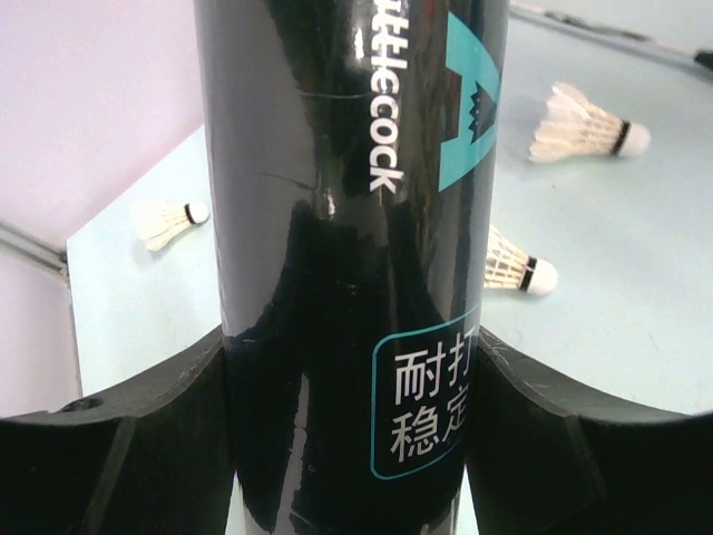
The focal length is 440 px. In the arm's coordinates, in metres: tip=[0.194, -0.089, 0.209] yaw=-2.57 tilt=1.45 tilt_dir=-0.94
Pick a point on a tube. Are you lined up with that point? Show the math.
Tube: pixel (352, 108)
Spot straight below the gripper: (354, 322)
Offset right in the image ≈ 0.037 m
Offset up in the image ≈ -0.005 m (measured parallel to the ground, though from here the point appears above the landing spot)
Image right, in the arm's axes = (cos(yaw), sin(yaw)) = (cos(-2.57), sin(-2.57)) = (-0.841, -0.541)
Image up, in the arm's axes = (-sin(yaw), cos(yaw)) = (0.541, -0.841)
Move = offset right × image right + offset up × image up = 0.037 × (-0.841, -0.541) + (-0.005) × (0.541, -0.841) = (-0.034, -0.016) m
Goal = tip + move = (0.194, -0.089) + (-0.034, -0.016) = (0.160, -0.105) m
Length of the move = √((-0.034)² + (-0.016)²) = 0.038 m
Lined up (within 0.02 m)? 0.038 ≥ 0.02, so no
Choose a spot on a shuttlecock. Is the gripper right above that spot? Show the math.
Shuttlecock: pixel (575, 127)
Spot straight below the gripper: (354, 322)
Offset right in the image ≈ 0.119 m
Offset up in the image ≈ 0.210 m
Image right, in the arm's axes = (cos(yaw), sin(yaw)) = (cos(-2.57), sin(-2.57)) = (-0.841, -0.541)
Image up, in the arm's axes = (-sin(yaw), cos(yaw)) = (0.541, -0.841)
Move = offset right × image right + offset up × image up = 0.119 × (-0.841, -0.541) + 0.210 × (0.541, -0.841) = (0.014, -0.241) m
Goal = tip + move = (0.194, -0.089) + (0.014, -0.241) = (0.208, -0.330) m
Length of the move = √(0.014² + (-0.241)²) = 0.241 m
Lined up (within 0.02 m)? 0.241 ≥ 0.02, so no
